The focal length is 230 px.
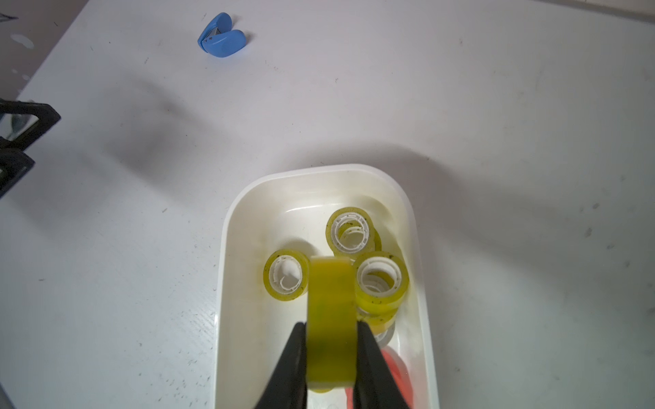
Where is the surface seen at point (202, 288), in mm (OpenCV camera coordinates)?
(-149, 95, 271)

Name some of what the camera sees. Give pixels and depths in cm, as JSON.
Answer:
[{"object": "storage box", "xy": [319, 172], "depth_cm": 20.2}]

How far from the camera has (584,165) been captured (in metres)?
0.221

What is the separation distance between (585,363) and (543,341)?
3.1 centimetres

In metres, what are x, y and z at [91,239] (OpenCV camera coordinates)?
(-0.330, 0.049, 0.319)

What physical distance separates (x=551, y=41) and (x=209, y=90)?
0.432 metres

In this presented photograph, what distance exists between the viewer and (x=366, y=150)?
0.268m

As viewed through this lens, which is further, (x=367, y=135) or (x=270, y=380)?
(x=367, y=135)

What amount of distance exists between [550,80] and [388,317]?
0.288 metres

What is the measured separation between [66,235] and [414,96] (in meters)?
0.509

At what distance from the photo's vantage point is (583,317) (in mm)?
195

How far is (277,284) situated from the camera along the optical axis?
0.791ft

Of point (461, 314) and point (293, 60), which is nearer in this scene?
point (461, 314)

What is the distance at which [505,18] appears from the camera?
0.893ft

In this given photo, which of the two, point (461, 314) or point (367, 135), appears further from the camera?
point (367, 135)

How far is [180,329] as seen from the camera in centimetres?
26.5

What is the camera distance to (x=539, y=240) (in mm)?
214

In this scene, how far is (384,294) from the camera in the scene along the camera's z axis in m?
0.180
